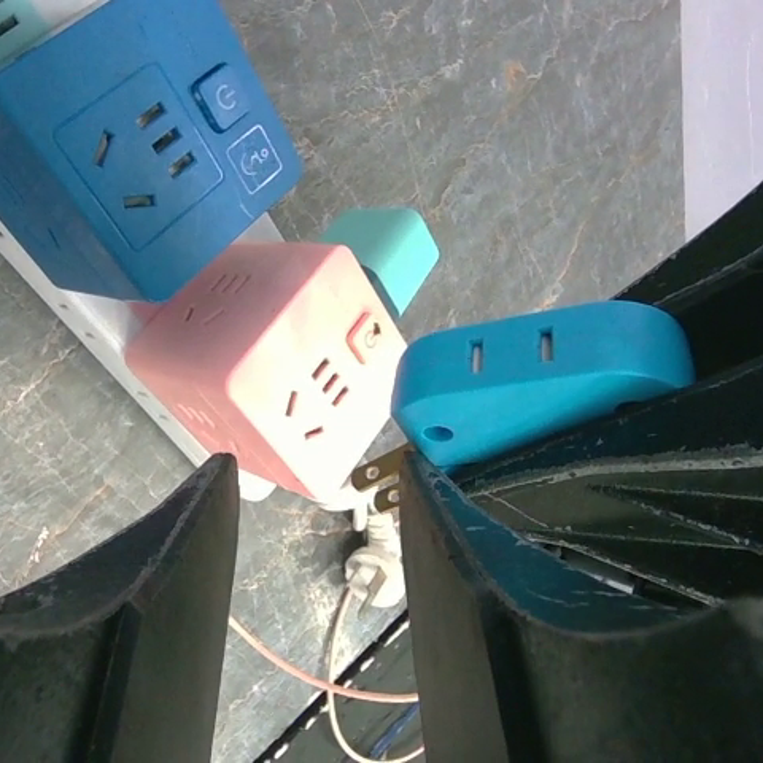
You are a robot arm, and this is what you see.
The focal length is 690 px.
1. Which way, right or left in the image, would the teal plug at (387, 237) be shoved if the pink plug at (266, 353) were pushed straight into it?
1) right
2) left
1
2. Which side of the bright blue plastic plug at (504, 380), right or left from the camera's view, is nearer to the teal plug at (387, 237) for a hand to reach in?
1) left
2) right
1
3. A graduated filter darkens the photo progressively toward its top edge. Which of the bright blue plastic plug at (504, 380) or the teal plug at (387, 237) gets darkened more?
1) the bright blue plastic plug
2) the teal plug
2
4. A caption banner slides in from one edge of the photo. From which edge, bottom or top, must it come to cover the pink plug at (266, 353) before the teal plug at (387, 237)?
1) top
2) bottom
2
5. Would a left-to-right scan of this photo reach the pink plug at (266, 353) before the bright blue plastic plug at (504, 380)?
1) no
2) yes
2
